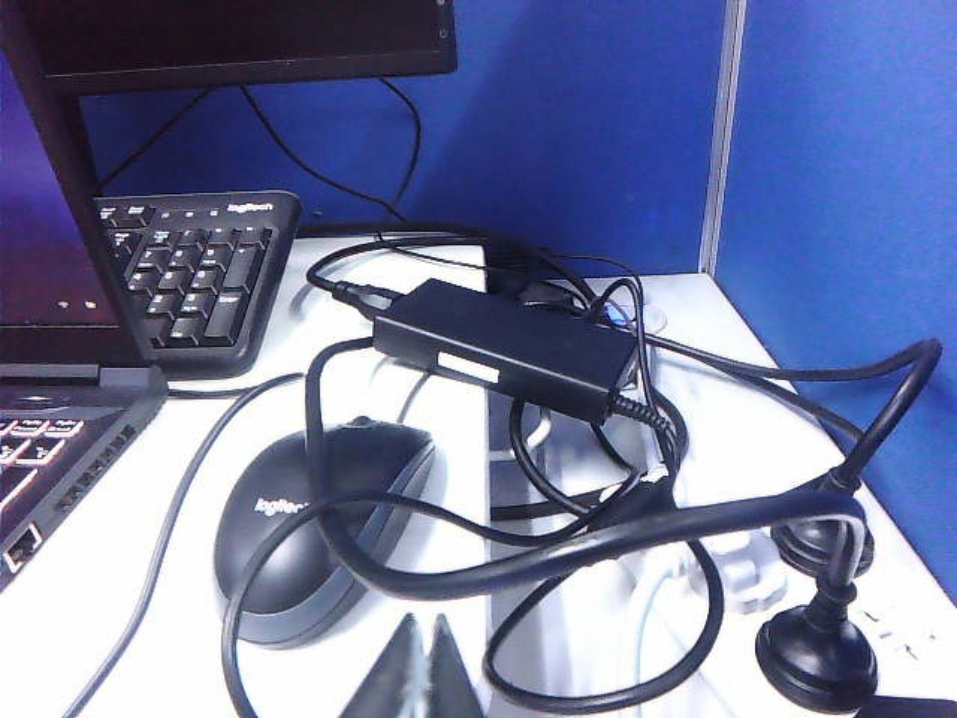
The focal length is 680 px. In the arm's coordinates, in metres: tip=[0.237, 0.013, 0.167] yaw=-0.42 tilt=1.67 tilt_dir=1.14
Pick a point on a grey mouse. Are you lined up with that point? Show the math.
Grey mouse: pixel (274, 563)
Spot straight below the gripper: below the image
Error right in the image ≈ -0.062 m
Error up in the image ≈ 0.090 m
Image right, in the arm's axes = (cos(yaw), sin(yaw)) = (cos(-0.42), sin(-0.42)) = (0.913, -0.408)
Image up, in the arm's axes = (-sin(yaw), cos(yaw)) = (0.408, 0.913)
Move = error right · image right + error up · image up = -0.062 · (0.913, -0.408) + 0.090 · (0.408, 0.913) = (-0.020, 0.107) m
New position = tip + move = (0.237, 0.013) + (-0.020, 0.107) = (0.217, 0.120) m
Length of the move = √((-0.020)² + 0.107²) = 0.109 m
Lined up (within 0.02 m)? 0.109 ≥ 0.02, so no
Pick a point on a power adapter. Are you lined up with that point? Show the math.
Power adapter: pixel (509, 344)
Spot straight below the gripper: below the image
Error right in the image ≈ 0.011 m
Error up in the image ≈ 0.239 m
Image right, in the arm's axes = (cos(yaw), sin(yaw)) = (cos(-0.42), sin(-0.42)) = (0.913, -0.408)
Image up, in the arm's axes = (-sin(yaw), cos(yaw)) = (0.408, 0.913)
Move = error right · image right + error up · image up = 0.011 · (0.913, -0.408) + 0.239 · (0.408, 0.913) = (0.108, 0.214) m
New position = tip + move = (0.237, 0.013) + (0.108, 0.214) = (0.345, 0.227) m
Length of the move = √(0.108² + 0.214²) = 0.240 m
Lined up (within 0.02 m)? 0.240 ≥ 0.02, so no
